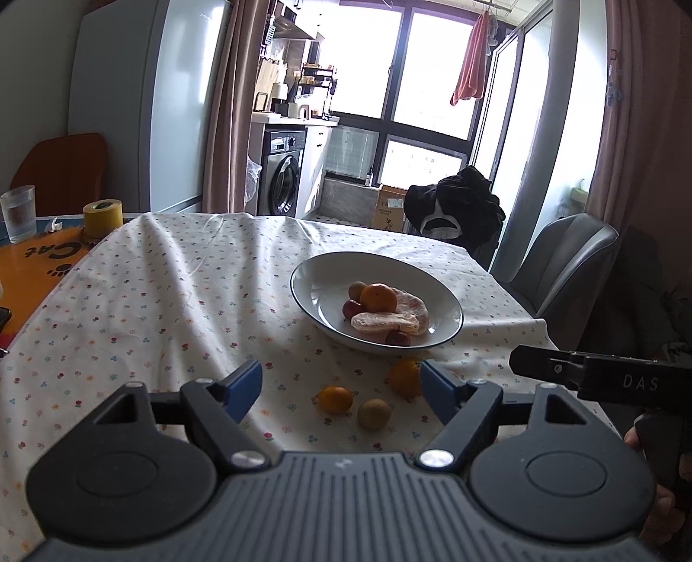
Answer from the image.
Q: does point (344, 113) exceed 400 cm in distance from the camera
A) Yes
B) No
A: B) No
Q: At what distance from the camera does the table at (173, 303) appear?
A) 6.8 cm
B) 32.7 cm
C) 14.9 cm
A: B) 32.7 cm
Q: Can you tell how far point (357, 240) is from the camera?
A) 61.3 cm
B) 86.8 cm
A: A) 61.3 cm
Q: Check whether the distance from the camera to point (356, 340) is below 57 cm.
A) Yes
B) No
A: A) Yes
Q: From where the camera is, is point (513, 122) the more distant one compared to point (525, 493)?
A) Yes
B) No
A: A) Yes
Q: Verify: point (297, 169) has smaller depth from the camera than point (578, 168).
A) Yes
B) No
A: B) No
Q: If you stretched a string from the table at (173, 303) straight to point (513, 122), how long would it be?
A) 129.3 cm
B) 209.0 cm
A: B) 209.0 cm
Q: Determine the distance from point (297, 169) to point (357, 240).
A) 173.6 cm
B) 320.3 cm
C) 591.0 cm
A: A) 173.6 cm
